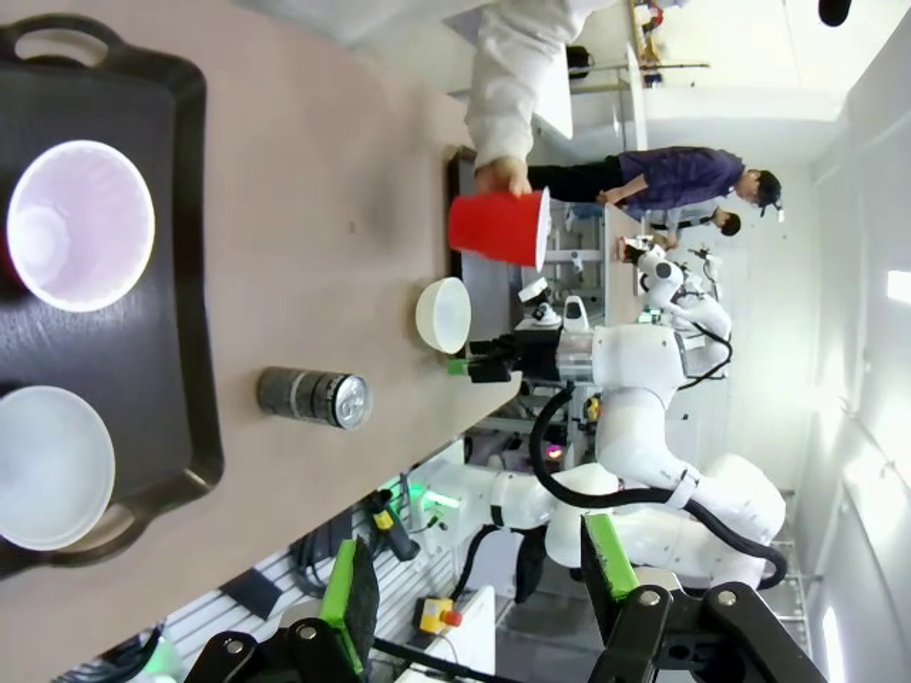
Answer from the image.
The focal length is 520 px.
Query: Looking at the can near 336,399, how wide is it in centimeters?
Result: 5.3
